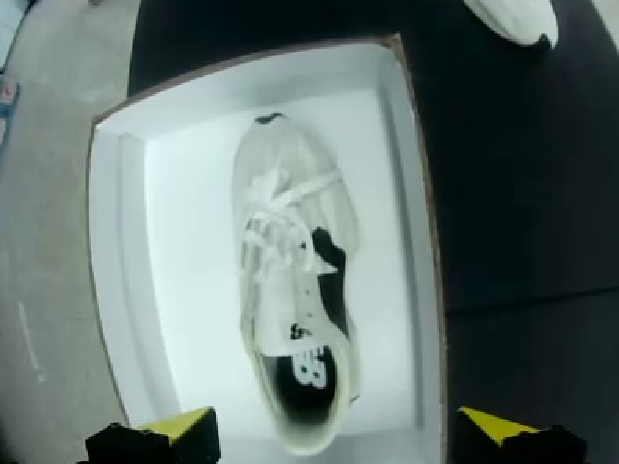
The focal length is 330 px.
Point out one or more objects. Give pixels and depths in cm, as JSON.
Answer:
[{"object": "white shoebox", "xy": [190, 187], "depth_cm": 35.0}]

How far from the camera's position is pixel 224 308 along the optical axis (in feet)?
1.105

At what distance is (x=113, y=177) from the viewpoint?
0.988ft

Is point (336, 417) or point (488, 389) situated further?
point (488, 389)

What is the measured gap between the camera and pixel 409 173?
0.840 ft

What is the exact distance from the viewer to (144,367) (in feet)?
0.974

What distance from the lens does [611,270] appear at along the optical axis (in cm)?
27.4

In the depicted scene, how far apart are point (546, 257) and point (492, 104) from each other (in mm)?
179

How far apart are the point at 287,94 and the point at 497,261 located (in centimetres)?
27.5

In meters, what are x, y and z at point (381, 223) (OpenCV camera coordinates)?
(0.070, -0.009, 0.318)

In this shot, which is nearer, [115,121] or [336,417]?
[336,417]

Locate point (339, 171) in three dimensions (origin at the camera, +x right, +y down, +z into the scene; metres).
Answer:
(0.027, -0.057, 0.308)

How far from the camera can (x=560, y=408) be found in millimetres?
274

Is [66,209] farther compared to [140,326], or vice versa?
[66,209]

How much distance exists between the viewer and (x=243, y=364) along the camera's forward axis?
331mm

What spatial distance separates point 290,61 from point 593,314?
16.52 inches

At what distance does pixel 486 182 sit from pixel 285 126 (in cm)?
20.6

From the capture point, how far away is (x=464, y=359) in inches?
11.78
